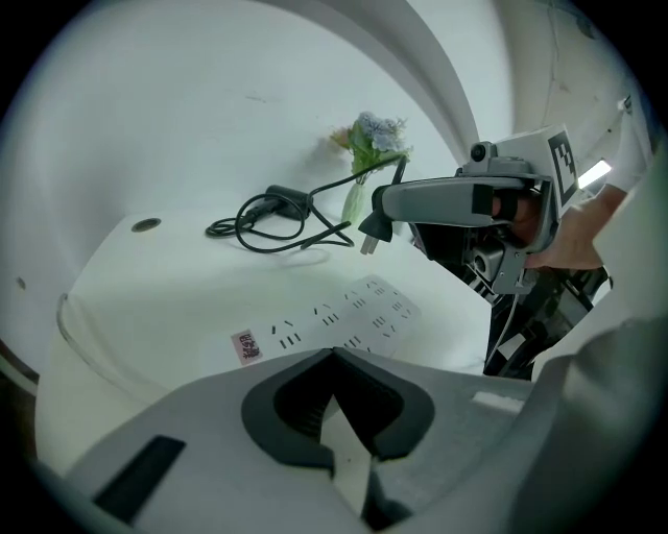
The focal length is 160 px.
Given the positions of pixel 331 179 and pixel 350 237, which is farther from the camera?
pixel 331 179

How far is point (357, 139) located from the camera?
329mm

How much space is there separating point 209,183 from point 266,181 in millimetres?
157

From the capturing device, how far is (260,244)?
269 millimetres

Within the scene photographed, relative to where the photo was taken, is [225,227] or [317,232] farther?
[317,232]

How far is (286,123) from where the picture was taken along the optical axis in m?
0.33

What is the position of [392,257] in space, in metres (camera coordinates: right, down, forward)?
(0.150, -0.023, 0.389)

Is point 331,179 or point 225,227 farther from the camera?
point 331,179

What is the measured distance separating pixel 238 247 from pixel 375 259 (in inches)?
10.93

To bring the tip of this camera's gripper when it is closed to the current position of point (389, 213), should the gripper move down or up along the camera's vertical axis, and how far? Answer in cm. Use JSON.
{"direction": "up", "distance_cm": 8.9}

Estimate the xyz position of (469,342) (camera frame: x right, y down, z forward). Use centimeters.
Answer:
(23.2, 13.2, 20.6)

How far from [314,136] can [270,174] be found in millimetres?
179

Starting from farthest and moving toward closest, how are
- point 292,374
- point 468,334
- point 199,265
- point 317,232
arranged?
point 317,232 > point 468,334 > point 199,265 > point 292,374

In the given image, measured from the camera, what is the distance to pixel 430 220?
88 millimetres

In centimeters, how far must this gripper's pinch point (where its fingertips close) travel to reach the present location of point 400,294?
12.7

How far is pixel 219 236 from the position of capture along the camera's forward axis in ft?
0.81

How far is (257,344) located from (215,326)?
0.06 meters

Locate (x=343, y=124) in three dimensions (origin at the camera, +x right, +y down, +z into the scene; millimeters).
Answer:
(32, -464, 413)

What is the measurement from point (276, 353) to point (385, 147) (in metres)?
0.43

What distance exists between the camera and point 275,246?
0.28m

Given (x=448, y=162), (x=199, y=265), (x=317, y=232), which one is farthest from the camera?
(x=448, y=162)

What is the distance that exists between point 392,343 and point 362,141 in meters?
0.43

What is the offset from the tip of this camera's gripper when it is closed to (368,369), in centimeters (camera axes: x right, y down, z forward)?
(1.0, 0.0, -3.9)

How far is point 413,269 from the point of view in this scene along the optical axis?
0.37 m

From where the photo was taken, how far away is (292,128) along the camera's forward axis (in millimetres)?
350

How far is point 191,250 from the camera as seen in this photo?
0.666 ft

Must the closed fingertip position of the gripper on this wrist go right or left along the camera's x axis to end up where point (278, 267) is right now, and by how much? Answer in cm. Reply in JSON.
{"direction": "left", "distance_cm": 9.3}
